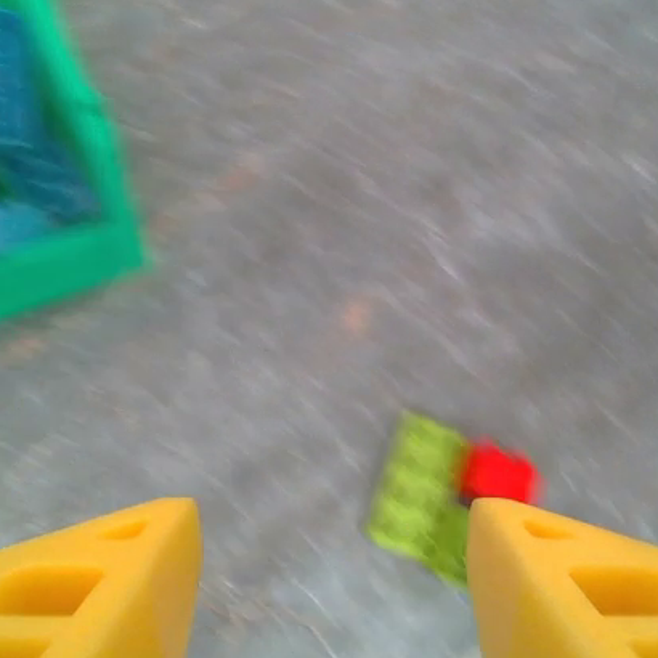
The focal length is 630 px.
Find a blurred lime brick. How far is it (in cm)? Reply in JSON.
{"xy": [421, 493], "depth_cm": 30.3}
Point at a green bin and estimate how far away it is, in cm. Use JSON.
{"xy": [12, 284], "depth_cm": 27.2}
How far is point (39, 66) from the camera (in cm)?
30.0
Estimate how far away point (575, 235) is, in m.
0.370
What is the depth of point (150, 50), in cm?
36.2
